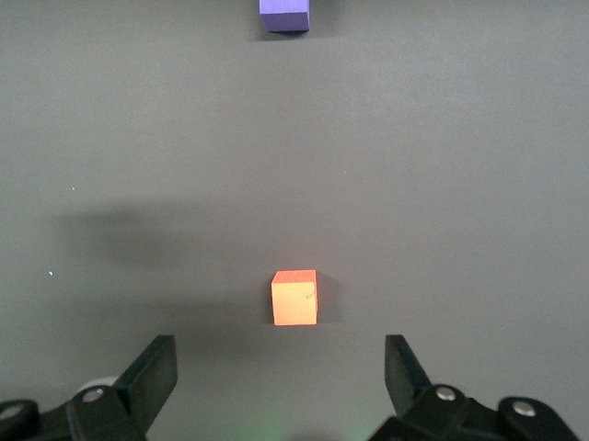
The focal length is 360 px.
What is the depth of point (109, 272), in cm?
58.2
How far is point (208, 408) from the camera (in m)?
0.603
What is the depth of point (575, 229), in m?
0.512
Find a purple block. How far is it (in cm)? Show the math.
Pixel: (283, 16)
Opposite edges: (260, 16), (308, 16)
Apparent span = 308 - 260 = 48 px
Actual span: about 6.2 cm
Distance = focal length * actual span / apparent span = 360 * 6.2 / 48 = 46.5 cm
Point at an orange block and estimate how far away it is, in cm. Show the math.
Pixel: (294, 298)
Opposite edges: (293, 270), (295, 324)
Apparent span = sqrt((295 - 293)^2 + (324 - 270)^2) = 54 px
Actual span: about 8.1 cm
Distance = focal length * actual span / apparent span = 360 * 8.1 / 54 = 54.0 cm
